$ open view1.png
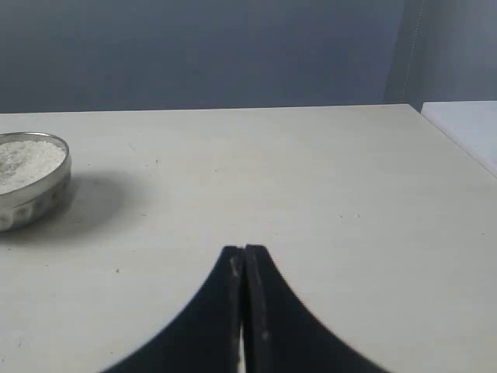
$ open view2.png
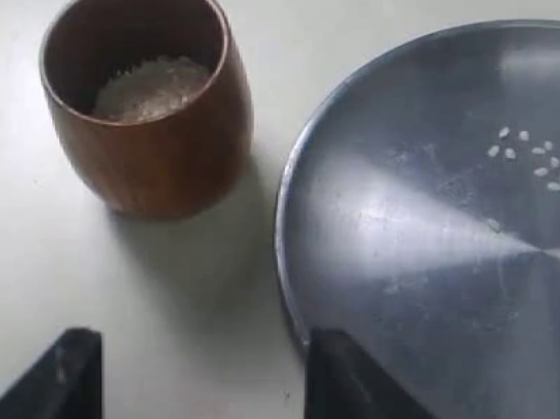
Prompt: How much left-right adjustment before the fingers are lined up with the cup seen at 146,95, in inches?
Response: Roughly 0.9 inches to the left.

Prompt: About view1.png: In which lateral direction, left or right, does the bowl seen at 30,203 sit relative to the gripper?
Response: That's left.

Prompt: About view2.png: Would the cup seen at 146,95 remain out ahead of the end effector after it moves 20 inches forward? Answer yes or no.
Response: No.

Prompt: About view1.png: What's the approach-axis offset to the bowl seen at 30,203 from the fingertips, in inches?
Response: Approx. 9.4 inches.

